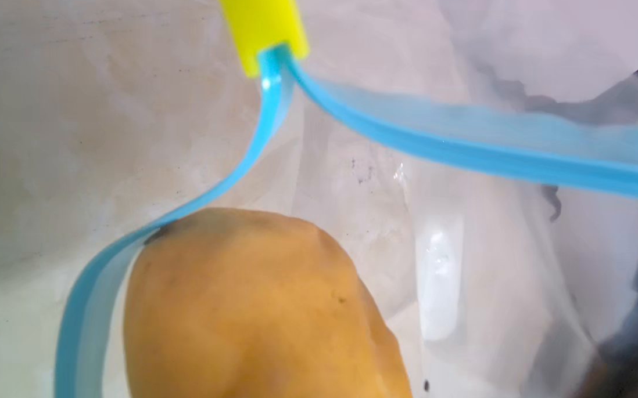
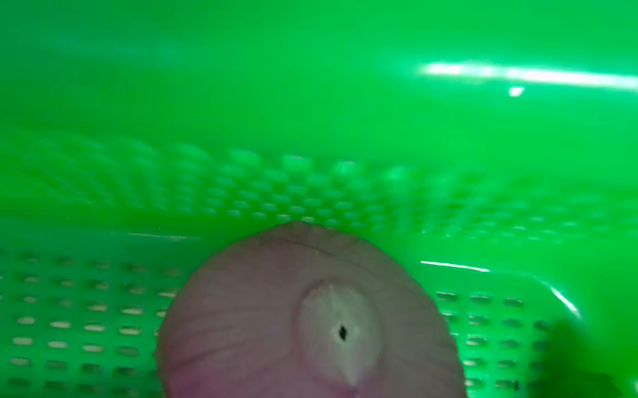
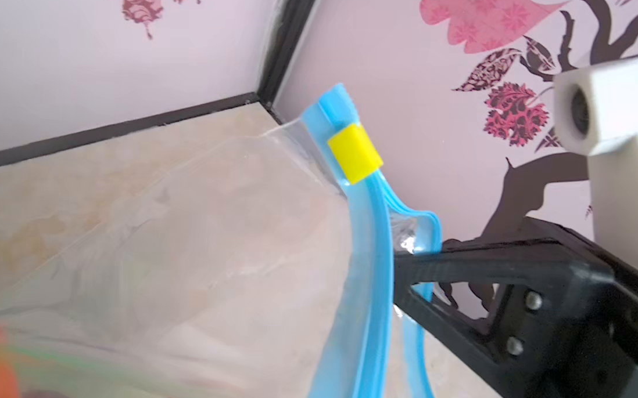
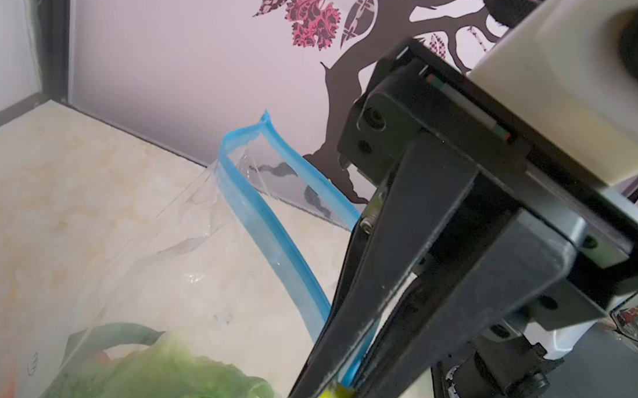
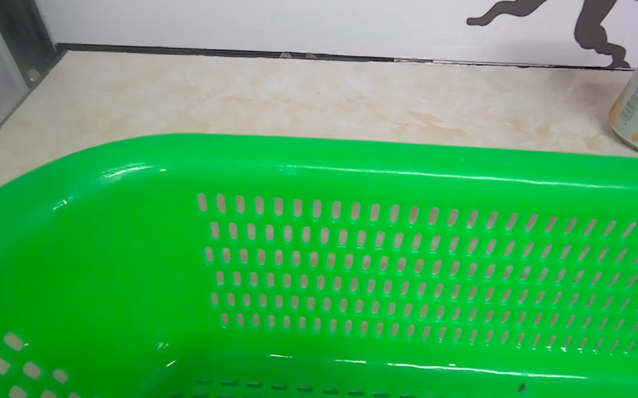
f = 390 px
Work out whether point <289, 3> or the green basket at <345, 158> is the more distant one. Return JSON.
{"estimate": "point <289, 3>"}
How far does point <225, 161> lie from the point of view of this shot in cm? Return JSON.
{"estimate_cm": 14.1}
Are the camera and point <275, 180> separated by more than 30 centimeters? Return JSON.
{"estimate": false}
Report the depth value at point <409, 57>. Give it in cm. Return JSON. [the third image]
{"estimate_cm": 63.3}
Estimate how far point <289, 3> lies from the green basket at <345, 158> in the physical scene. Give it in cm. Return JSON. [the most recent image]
{"estimate_cm": 31.6}
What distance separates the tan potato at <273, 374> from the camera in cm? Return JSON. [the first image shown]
{"estimate_cm": 6.0}
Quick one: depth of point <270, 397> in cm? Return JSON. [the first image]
{"estimate_cm": 5.9}
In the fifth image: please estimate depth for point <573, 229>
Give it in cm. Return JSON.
{"estimate_cm": 14.9}
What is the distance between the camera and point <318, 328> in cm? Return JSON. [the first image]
{"estimate_cm": 6.4}
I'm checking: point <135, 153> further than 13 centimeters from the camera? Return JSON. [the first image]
{"estimate": true}
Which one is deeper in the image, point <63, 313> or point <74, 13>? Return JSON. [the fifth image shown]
{"estimate": "point <74, 13>"}
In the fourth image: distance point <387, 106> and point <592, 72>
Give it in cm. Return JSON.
{"estimate_cm": 5.4}
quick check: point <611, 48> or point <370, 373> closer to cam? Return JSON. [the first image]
{"estimate": "point <370, 373>"}
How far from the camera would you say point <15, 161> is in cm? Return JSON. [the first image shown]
{"estimate_cm": 17.9}
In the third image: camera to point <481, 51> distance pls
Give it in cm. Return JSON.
{"estimate_cm": 56.6}
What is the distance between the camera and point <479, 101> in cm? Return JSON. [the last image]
{"estimate_cm": 35.8}
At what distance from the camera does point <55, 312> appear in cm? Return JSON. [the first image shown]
{"estimate_cm": 17.7}
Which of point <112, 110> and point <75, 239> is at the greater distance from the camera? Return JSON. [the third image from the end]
{"estimate": "point <112, 110>"}
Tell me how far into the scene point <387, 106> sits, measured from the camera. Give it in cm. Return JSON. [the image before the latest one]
{"estimate_cm": 11.9}
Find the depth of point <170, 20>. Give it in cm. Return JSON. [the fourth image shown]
{"estimate_cm": 63.3}
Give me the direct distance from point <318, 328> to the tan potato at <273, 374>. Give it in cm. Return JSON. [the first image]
{"estimate_cm": 1.0}
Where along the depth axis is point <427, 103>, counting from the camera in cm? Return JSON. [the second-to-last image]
{"estimate_cm": 11.8}
